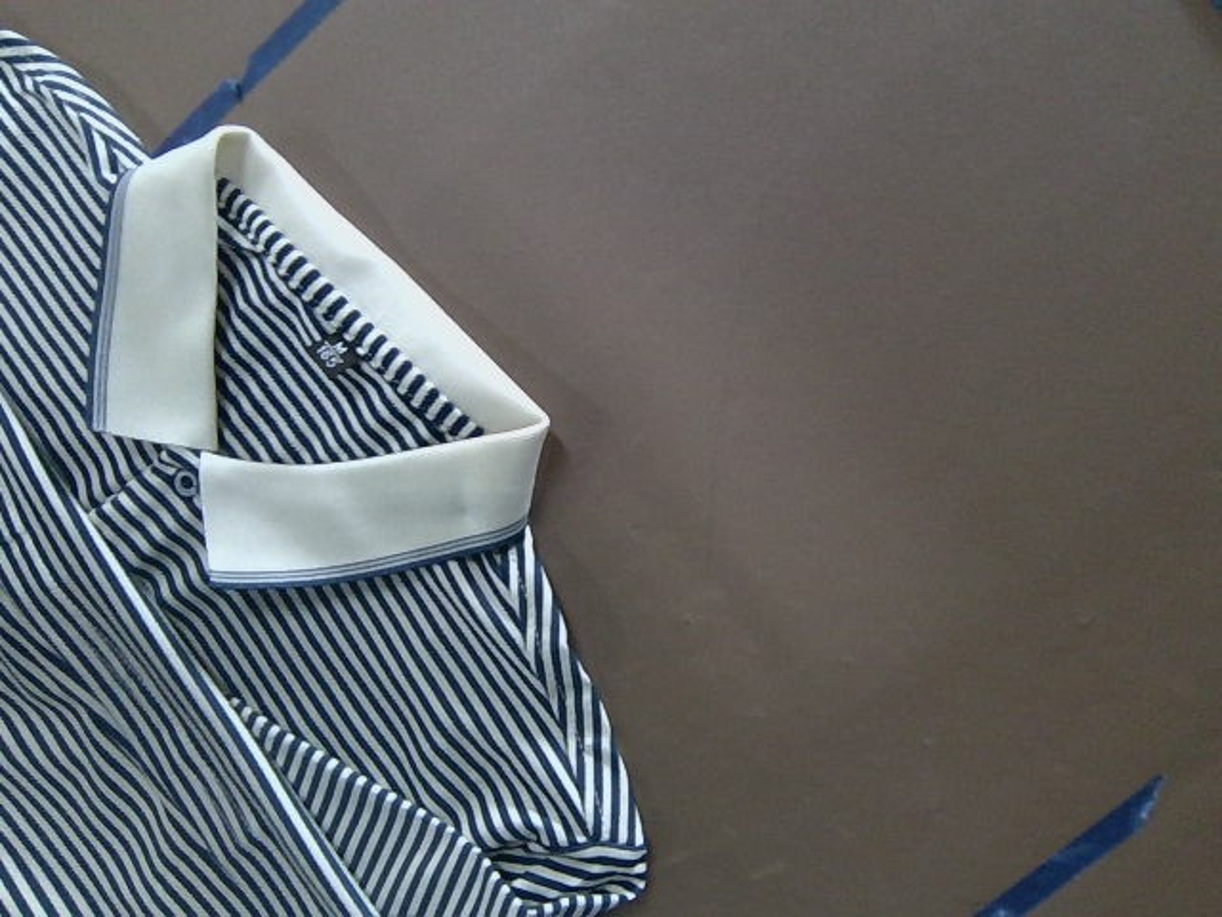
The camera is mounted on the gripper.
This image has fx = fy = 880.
Does a 80 millimetres opening suffice to grasp the collar across its width?
(A) No
(B) Yes
Answer: A
Length of the collar (longest side)?
(A) 382 millimetres
(B) 255 millimetres
(C) 571 millimetres
(D) 171 millimetres
Answer: D
